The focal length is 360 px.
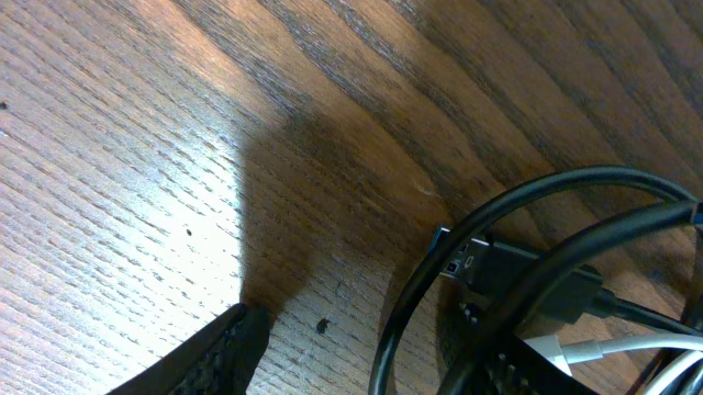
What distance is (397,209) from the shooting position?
88 millimetres

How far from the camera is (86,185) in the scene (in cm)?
8.4

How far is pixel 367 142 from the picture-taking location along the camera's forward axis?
0.273 ft

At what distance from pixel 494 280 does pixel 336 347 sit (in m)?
0.047

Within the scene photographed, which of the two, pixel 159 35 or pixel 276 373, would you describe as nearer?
pixel 159 35

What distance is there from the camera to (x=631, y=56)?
0.080 meters

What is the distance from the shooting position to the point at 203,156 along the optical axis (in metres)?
0.083

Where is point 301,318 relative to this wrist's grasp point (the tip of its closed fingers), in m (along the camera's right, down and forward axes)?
(-0.013, -0.001, 0.001)

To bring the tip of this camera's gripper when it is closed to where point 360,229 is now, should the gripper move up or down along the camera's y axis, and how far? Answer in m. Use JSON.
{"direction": "up", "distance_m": 0.026}

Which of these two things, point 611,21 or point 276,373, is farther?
point 276,373

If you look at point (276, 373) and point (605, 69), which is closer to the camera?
point (605, 69)

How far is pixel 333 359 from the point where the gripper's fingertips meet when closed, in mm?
14

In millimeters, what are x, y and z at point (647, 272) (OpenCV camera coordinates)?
(80, 20, 96)

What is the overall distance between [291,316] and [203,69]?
65mm

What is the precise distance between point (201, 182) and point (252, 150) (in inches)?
0.58

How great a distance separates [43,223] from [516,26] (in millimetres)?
120

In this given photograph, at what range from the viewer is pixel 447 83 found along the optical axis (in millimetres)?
80

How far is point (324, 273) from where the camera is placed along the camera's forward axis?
9.3cm

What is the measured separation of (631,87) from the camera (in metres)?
0.081

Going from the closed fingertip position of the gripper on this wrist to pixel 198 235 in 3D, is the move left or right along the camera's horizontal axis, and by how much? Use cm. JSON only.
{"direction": "left", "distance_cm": 3.8}

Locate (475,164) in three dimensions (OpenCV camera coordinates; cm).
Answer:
(2.9, -0.8, 8.6)

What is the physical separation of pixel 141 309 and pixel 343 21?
0.089 m

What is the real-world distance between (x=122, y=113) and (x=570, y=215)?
0.362ft

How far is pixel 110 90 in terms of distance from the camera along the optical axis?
7.8 cm

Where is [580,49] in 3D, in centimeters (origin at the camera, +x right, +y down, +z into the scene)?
(5.0, -3.3, 7.9)
